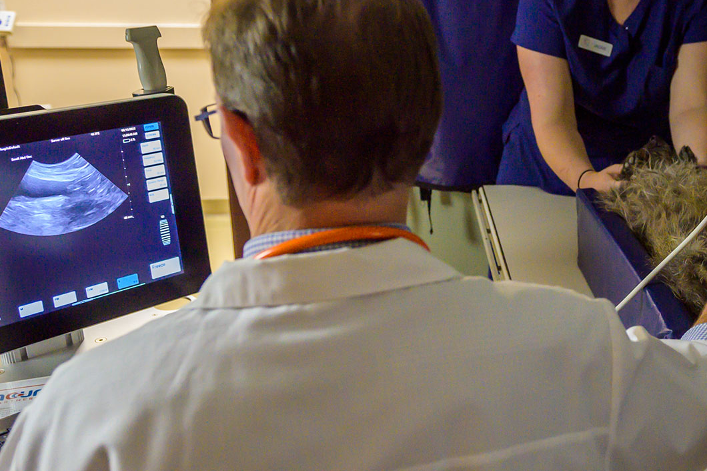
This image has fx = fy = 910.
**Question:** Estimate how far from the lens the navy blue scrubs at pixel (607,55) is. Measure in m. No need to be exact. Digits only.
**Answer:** 1.8

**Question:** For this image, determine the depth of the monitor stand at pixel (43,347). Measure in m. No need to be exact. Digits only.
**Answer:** 1.2

